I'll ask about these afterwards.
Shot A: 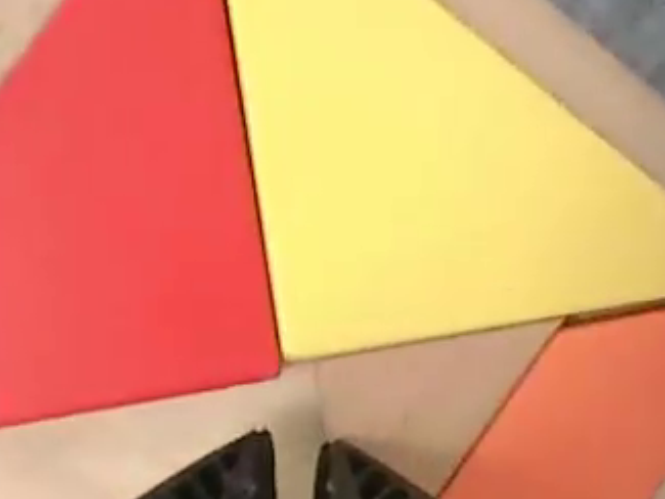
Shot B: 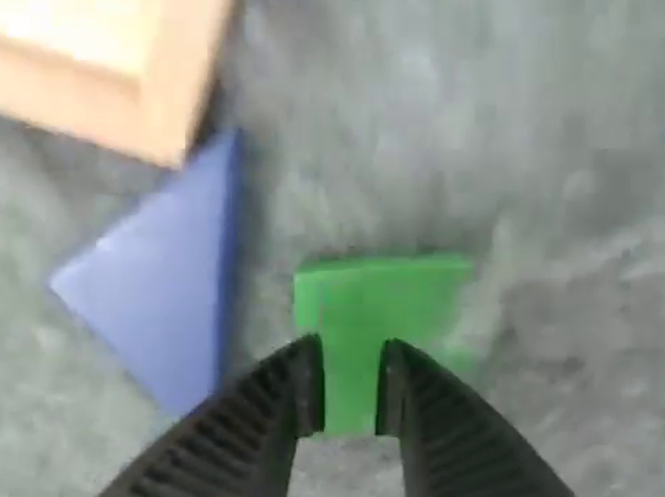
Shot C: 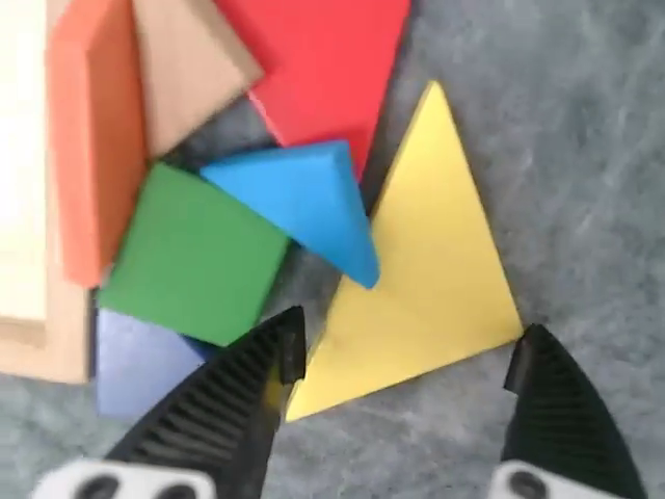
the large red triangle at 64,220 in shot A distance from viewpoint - 12 cm
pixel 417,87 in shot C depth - 11 cm
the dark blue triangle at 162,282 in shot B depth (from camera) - 12 cm
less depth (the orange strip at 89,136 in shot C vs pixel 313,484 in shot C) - The orange strip at 89,136 in shot C
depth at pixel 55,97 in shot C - 9 cm
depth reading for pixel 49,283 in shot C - 12 cm
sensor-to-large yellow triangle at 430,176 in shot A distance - 12 cm
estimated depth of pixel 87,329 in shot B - 14 cm
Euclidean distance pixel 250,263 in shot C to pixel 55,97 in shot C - 5 cm
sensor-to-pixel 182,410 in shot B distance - 13 cm
